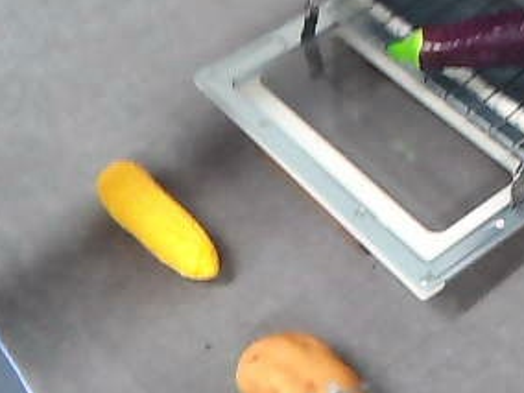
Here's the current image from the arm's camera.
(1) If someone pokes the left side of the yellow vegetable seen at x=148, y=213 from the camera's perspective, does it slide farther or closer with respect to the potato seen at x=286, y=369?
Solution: closer
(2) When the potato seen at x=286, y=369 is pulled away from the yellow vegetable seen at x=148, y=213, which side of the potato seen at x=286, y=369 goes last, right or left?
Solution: left
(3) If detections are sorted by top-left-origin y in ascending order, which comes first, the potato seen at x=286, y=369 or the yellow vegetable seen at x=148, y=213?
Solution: the yellow vegetable
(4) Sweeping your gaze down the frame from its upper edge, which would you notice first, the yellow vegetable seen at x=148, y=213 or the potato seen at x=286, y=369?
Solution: the yellow vegetable
